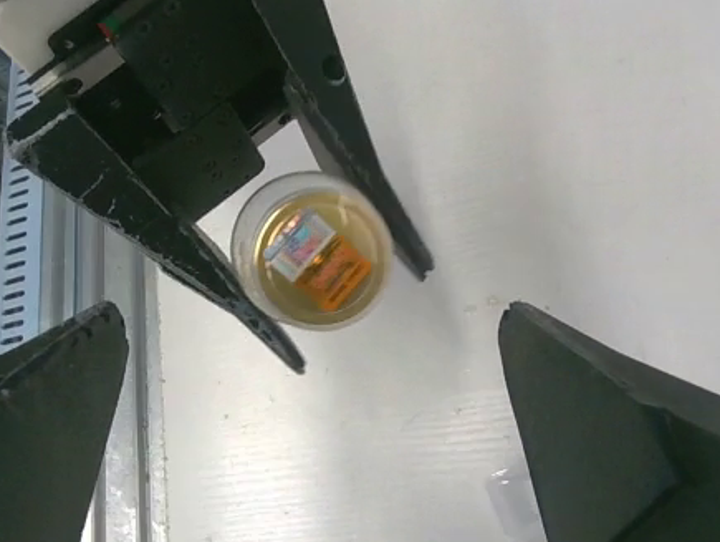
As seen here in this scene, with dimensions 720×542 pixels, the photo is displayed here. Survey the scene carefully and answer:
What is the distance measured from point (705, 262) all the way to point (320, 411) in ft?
0.714

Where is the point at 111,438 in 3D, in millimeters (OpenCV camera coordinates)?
(-151, 101, 387)

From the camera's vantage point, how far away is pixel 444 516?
334 millimetres

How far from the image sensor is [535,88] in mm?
388

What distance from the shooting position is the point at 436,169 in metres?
0.387

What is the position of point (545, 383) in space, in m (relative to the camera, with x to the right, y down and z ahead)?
(0.035, 0.021, 0.125)

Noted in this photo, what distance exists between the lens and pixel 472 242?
370 millimetres

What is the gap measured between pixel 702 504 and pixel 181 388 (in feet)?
1.125

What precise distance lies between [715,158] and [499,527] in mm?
226

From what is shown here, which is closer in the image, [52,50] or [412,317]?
[52,50]

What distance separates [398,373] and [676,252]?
0.523 feet

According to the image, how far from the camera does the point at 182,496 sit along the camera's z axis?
0.364 m

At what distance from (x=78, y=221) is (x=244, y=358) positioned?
16.5cm

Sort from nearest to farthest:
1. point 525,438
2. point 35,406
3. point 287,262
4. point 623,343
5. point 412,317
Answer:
point 35,406, point 525,438, point 287,262, point 623,343, point 412,317

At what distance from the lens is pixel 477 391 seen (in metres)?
0.347

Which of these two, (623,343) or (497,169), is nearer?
(623,343)

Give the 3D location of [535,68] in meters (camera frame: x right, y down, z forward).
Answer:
(0.106, -0.123, 0.392)

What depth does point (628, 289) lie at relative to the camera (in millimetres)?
346

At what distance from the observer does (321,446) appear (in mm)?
357

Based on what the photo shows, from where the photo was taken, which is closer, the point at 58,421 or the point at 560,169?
the point at 58,421

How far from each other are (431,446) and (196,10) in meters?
0.247

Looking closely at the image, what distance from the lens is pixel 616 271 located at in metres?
0.350

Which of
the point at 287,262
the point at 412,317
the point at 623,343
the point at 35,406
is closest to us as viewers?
the point at 35,406
